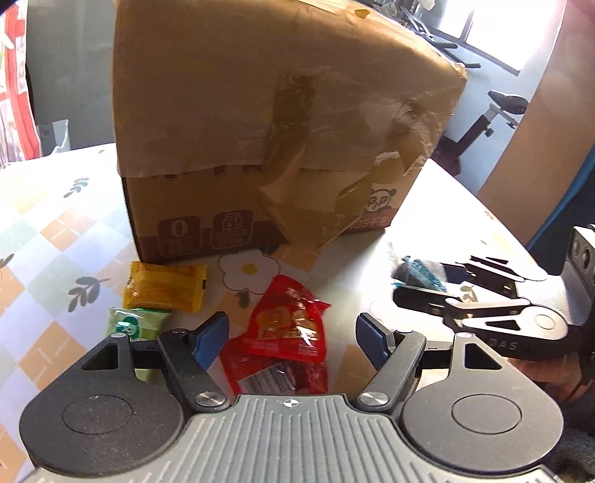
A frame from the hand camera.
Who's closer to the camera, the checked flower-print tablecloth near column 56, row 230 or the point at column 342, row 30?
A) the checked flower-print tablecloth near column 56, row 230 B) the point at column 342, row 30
B
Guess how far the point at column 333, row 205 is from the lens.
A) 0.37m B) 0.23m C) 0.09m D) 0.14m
B
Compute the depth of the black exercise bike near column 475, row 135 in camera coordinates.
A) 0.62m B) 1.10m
B
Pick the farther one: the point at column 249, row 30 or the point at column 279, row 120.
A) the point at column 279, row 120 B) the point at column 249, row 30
A
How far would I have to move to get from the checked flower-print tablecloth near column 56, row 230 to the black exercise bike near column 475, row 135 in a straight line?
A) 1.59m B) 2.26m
A
